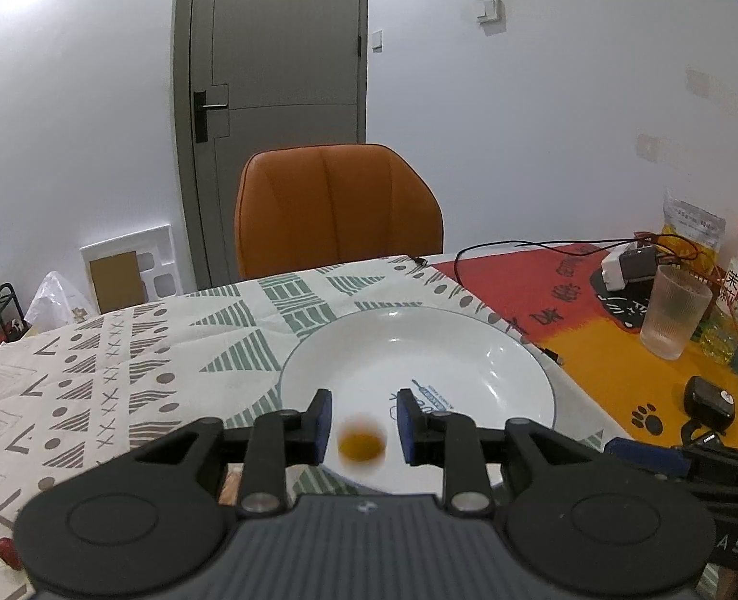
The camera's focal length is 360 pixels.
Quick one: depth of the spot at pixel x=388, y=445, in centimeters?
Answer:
It's roughly 24.0cm from the lens.
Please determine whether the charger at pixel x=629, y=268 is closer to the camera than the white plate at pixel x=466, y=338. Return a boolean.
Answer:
False
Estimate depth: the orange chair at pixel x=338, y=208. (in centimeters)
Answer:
The depth is 77.5cm.
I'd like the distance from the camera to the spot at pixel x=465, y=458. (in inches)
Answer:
Looks like 3.0in.
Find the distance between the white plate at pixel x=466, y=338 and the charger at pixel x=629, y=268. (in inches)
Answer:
Around 14.6in, point to point.
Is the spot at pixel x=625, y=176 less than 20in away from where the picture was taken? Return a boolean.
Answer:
False
